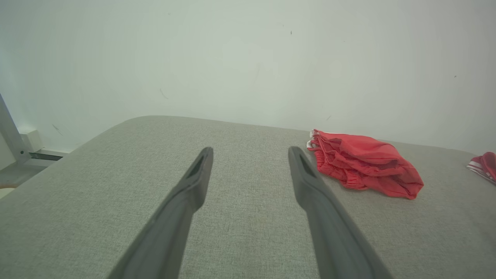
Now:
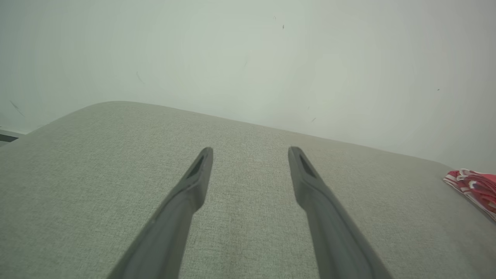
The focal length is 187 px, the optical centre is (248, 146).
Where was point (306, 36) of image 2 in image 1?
[314, 38]
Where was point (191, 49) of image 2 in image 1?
[207, 63]
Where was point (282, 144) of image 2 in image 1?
[298, 143]
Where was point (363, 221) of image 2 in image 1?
[382, 208]
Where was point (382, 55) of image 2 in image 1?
[392, 48]
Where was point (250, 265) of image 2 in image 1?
[278, 247]
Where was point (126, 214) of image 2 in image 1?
hidden
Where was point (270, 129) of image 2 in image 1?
[286, 130]
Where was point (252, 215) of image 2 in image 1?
[276, 206]
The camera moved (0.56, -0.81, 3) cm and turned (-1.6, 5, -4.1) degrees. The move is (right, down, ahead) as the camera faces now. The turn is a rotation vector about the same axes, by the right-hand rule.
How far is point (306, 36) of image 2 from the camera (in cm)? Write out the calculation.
Same point in image 1: (314, 38)
Lens distortion: small
With the camera's turn undone = (314, 38) rotated by (1.6, -5, 4.1) degrees = (305, 39)
Disparity in y = 39 - 36 = 3 px, too small to triangulate
Depth ≈ 53.0 cm
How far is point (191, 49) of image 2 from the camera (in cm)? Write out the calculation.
Same point in image 1: (207, 63)
Lens distortion: small
With the camera's turn undone = (207, 63) rotated by (1.6, -5, 4.1) degrees = (195, 51)
Disparity in x = 195 - 191 = 4 px, too small to triangulate
Depth ≈ 54.4 cm
